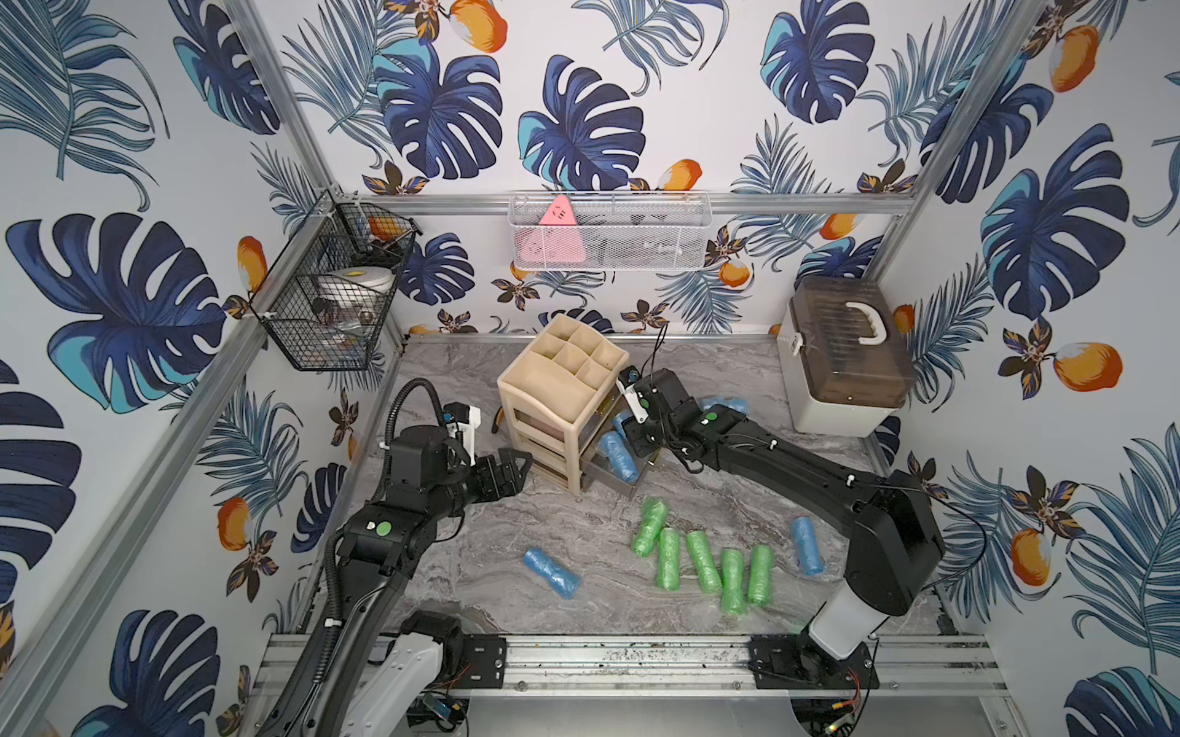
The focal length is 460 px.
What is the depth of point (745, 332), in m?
1.279
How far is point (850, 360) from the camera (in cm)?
98.1
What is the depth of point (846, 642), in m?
0.605
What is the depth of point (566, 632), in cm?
79.6
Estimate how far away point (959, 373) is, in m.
0.841
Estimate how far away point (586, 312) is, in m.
1.236
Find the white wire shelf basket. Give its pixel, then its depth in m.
(621, 231), 1.052 m
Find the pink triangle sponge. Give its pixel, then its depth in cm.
(555, 241), 90.0 cm
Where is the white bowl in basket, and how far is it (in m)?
(358, 287), 0.809 m
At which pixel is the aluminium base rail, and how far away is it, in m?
(694, 665), 0.771 m
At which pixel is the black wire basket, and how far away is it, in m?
(324, 306), 0.958 m
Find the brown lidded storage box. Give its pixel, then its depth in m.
(845, 348), 1.006 m
